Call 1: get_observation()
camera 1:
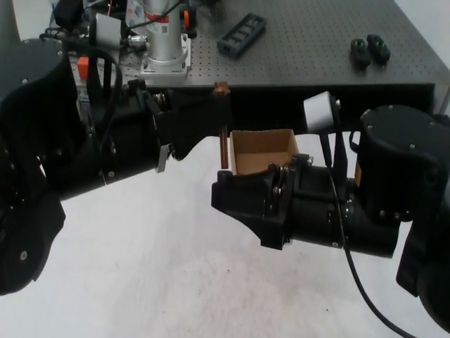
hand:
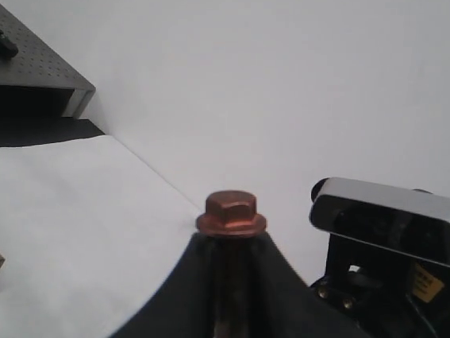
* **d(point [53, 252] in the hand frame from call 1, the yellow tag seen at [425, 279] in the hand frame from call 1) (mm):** 418
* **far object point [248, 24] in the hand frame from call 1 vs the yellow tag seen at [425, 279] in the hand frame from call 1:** point [248, 24] in the hand frame from call 1
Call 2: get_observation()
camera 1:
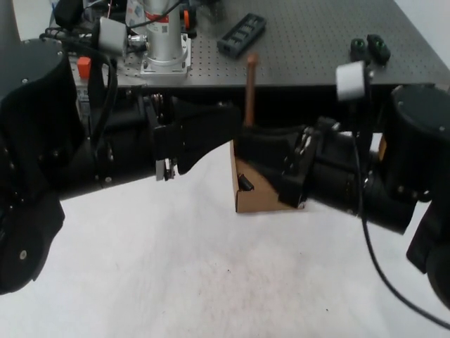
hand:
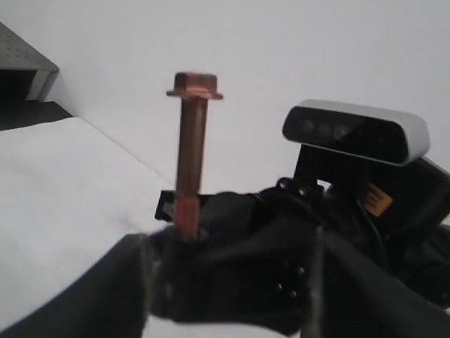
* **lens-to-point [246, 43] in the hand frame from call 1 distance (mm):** 689
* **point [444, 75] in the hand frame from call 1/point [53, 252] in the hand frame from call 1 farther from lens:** point [444, 75] in the hand frame from call 1
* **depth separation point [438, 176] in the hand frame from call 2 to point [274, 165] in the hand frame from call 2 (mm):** 474
